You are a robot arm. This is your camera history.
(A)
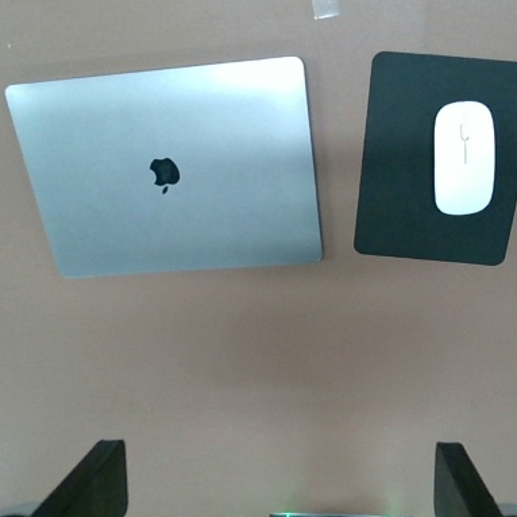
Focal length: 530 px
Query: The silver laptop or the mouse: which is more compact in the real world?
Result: the mouse
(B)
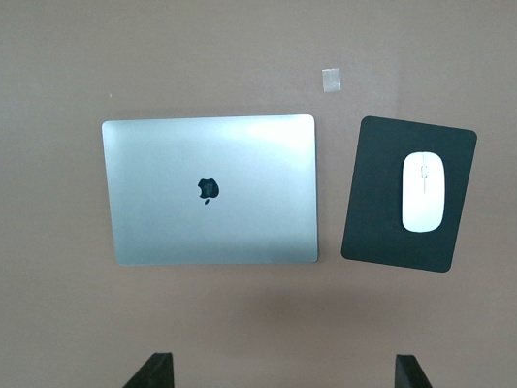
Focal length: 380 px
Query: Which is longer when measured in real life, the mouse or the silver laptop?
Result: the silver laptop
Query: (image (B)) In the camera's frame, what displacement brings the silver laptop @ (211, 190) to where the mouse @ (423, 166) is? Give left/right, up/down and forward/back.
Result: 29.4 cm to the right / 3.1 cm up / 2.6 cm back
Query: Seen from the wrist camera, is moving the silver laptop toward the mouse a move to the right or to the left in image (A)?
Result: right
